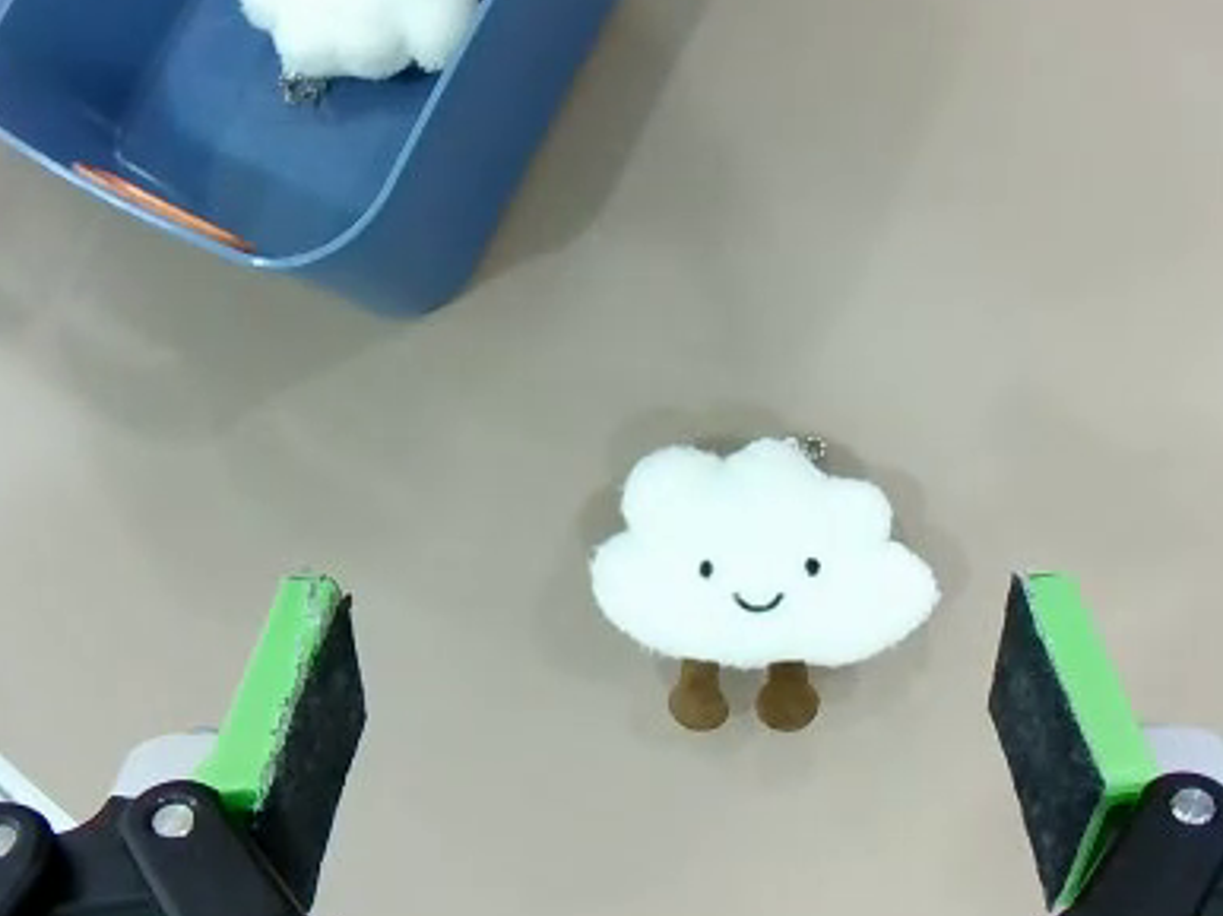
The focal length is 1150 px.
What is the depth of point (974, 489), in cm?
36.6
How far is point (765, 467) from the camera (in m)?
0.347
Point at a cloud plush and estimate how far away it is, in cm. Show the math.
Pixel: (755, 559)
Opposite edges: (597, 554), (910, 554)
Size in pixels = 910 - 597 = 313 px
Actual size ≈ 9.7 cm
Distance from the camera = focal length · actual size / size in pixels = 1150 · 9.7 / 313 = 35.6 cm
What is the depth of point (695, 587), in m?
0.335
